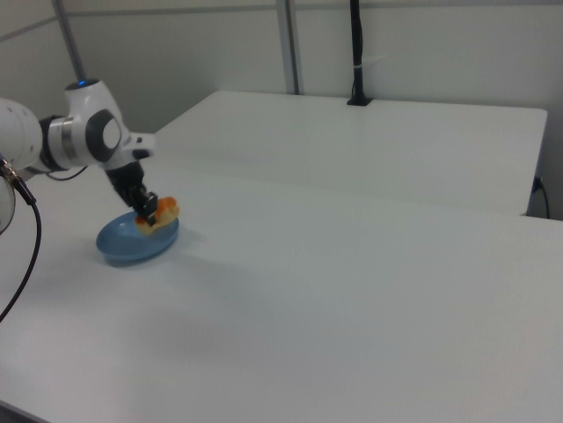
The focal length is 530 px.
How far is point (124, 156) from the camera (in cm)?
110.2
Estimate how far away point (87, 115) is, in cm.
99.0
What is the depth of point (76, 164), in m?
1.003
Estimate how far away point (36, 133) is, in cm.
78.4
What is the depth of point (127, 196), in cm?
120.0
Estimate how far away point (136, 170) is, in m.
1.149
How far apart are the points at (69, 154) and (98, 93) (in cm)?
13.4
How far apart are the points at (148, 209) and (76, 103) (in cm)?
28.2
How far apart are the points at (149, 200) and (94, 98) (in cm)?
24.9
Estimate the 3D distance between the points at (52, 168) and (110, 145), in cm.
12.0
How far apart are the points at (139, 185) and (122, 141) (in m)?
0.110
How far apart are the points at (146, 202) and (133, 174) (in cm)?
6.7
